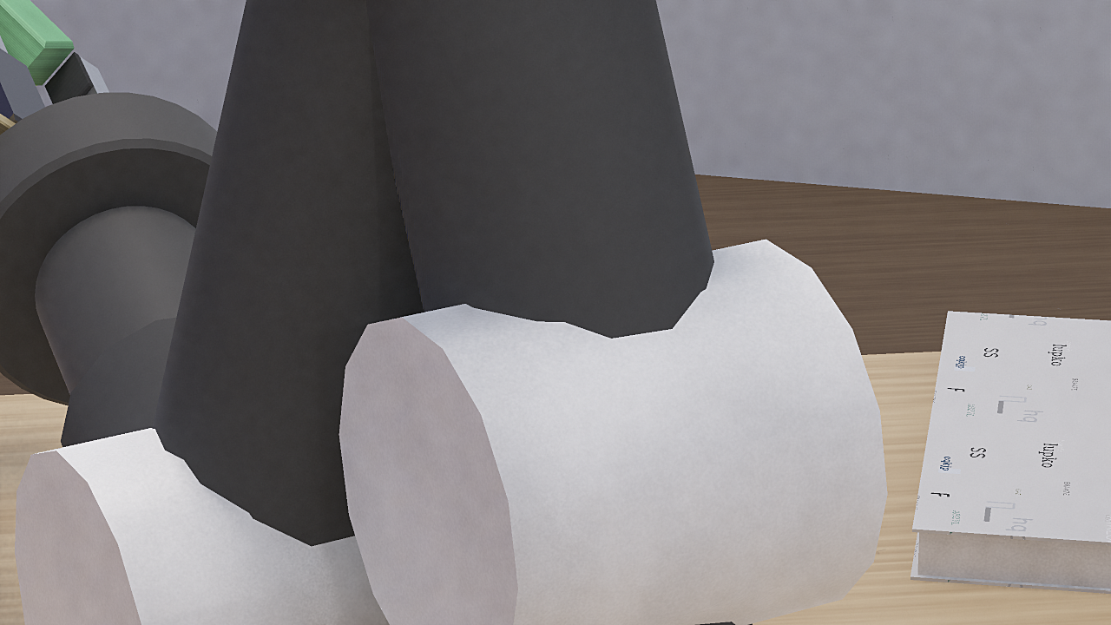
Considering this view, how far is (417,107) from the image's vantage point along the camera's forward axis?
0.78 m

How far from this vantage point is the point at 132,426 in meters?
0.88

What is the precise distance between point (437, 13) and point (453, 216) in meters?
0.04

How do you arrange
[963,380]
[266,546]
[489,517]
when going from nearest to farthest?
[489,517], [266,546], [963,380]

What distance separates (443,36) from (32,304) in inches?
9.34

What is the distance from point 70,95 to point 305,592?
0.988 feet

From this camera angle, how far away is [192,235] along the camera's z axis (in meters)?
0.96

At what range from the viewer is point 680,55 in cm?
324.1

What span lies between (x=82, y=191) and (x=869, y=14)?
7.461 feet

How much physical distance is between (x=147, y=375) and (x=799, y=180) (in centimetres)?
239.8

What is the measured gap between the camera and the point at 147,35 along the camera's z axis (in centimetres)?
335.8

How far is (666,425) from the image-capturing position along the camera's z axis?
0.76 metres

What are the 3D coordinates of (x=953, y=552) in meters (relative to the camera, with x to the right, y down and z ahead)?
(0.116, 0.070, 1.067)

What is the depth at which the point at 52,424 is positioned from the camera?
1.17 metres

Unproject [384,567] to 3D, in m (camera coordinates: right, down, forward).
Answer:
(-0.038, 0.056, 0.803)

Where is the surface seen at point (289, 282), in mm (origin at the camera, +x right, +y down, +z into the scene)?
(-59, -7, 808)

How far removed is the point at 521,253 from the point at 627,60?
0.156 feet

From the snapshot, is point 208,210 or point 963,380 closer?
point 208,210

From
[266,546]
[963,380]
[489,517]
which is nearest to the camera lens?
[489,517]

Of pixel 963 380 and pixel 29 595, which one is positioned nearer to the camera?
pixel 29 595

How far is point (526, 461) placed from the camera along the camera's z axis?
74.4 cm

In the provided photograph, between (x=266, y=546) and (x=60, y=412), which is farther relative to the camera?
(x=60, y=412)

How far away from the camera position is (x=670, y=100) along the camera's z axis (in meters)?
0.79
